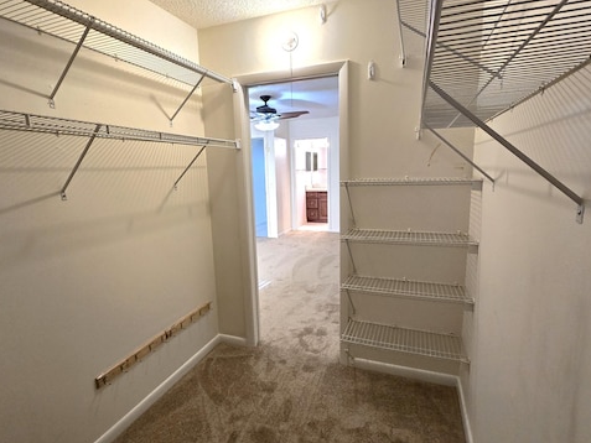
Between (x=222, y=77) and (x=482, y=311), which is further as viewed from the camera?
(x=222, y=77)

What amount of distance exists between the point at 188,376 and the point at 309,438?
3.17 ft

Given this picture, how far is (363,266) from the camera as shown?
218 cm

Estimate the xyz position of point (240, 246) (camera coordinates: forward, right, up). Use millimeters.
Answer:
(2431, -414, -192)

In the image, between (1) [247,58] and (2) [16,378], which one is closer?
(2) [16,378]

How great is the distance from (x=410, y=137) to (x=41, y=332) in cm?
210

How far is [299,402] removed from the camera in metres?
1.99

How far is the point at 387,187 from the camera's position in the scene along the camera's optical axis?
2041 mm

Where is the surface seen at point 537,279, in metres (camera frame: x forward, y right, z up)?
(0.88, 0.65, -0.16)

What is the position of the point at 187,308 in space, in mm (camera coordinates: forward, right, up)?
(2277, -765, -618)

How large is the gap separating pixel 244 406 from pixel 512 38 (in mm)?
2120

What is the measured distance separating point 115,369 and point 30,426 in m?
0.42

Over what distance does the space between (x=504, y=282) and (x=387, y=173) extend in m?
1.00

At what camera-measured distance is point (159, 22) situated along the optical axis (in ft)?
6.25

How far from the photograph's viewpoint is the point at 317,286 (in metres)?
3.89

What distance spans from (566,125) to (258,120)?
3.70 metres

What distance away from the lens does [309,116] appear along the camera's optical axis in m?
6.30

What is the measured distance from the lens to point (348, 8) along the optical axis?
192cm

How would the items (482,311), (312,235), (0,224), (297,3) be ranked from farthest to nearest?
(312,235) → (297,3) → (482,311) → (0,224)

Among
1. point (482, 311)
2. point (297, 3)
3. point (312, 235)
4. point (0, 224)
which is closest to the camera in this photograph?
point (0, 224)

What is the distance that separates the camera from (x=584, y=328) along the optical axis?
2.09ft

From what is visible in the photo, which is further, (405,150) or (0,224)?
(405,150)

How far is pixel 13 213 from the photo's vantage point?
1.24 m
